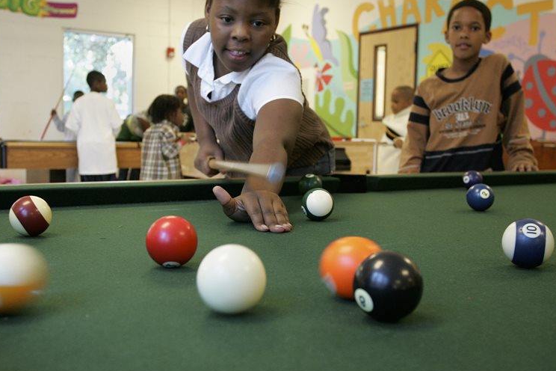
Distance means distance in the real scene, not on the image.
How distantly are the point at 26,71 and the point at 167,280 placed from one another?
8477 mm

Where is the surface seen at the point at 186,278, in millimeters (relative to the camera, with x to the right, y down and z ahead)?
(-170, 173, 1106)

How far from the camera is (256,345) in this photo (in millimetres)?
753

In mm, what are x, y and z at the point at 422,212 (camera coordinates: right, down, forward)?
(494, 91, 2057)

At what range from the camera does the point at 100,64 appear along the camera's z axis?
31.0 feet

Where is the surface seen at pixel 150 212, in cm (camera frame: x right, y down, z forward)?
(-41, 8, 189)

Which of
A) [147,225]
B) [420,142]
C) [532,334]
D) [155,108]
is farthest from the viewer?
[155,108]

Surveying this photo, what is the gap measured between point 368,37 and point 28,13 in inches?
193

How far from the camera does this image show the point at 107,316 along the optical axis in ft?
2.82

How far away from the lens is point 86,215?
1.80m

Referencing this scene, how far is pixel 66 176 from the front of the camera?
21.8 ft

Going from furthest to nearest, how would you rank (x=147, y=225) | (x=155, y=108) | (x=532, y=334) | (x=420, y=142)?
(x=155, y=108) > (x=420, y=142) > (x=147, y=225) > (x=532, y=334)

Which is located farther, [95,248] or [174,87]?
[174,87]

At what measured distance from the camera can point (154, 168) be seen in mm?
5032

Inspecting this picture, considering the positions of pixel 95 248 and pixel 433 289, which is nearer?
pixel 433 289

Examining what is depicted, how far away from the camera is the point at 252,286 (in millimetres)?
889

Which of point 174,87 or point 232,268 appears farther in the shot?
point 174,87

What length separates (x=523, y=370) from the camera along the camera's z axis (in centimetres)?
70

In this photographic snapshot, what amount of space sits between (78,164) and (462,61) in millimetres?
3836

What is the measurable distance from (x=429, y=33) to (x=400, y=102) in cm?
213

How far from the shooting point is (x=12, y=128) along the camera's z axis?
863cm

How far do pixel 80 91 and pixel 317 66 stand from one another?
364 cm

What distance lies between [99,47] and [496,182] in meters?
7.85
